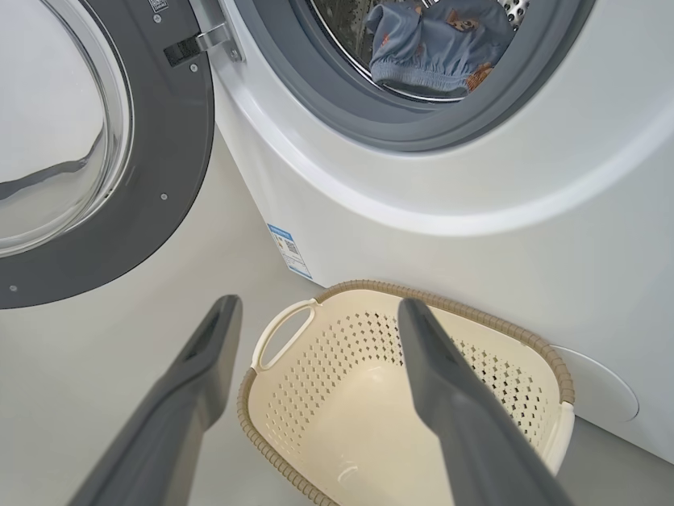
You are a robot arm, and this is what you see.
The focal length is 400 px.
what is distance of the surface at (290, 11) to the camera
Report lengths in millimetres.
378 millimetres
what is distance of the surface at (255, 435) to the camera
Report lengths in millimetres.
369 millimetres
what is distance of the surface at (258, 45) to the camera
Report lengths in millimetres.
378 millimetres
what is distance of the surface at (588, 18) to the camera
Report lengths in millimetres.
199 millimetres
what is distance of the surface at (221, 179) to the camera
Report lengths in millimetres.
984 millimetres
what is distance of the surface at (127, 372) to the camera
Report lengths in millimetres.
615 millimetres
